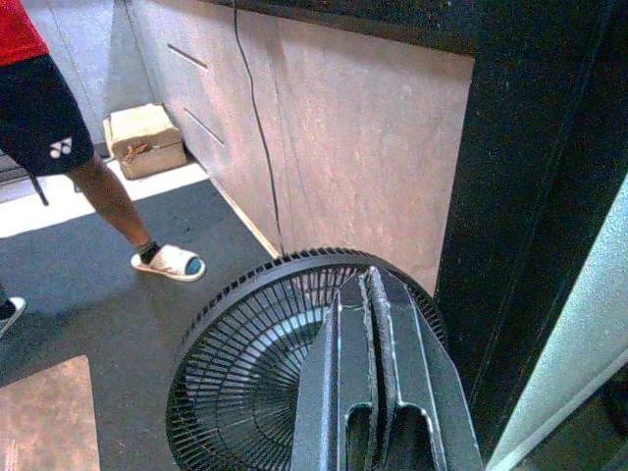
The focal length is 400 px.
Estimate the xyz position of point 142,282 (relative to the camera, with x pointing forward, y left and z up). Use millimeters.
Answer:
(1302, 566, -155)

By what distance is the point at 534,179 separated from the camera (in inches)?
13.21

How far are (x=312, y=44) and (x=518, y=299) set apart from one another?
50.7 cm

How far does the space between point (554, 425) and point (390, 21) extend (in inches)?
33.48

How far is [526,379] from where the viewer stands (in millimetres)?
461

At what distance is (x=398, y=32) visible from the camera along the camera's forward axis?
0.474 m

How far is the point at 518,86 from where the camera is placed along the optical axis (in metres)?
0.314

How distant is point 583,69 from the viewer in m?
0.273

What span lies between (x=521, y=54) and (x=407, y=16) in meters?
0.184

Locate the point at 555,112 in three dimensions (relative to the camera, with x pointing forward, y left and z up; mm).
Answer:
(298, -178, 91)

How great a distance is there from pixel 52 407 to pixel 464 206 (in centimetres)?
107.4

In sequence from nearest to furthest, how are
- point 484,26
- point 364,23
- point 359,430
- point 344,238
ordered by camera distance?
point 359,430 < point 484,26 < point 364,23 < point 344,238

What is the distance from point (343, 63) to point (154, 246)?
0.972m

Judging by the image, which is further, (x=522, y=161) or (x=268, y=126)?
(x=268, y=126)

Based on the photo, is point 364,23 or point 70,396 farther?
point 70,396

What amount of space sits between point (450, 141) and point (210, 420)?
0.413 meters

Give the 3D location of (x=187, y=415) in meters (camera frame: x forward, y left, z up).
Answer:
(0.414, 0.134, -0.187)

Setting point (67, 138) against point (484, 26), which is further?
point (67, 138)

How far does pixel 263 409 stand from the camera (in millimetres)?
445

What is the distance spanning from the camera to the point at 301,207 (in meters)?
0.976

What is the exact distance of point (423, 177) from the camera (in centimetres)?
54.2

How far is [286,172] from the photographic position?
38.65 inches

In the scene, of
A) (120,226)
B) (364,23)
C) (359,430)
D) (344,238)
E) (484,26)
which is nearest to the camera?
(359,430)
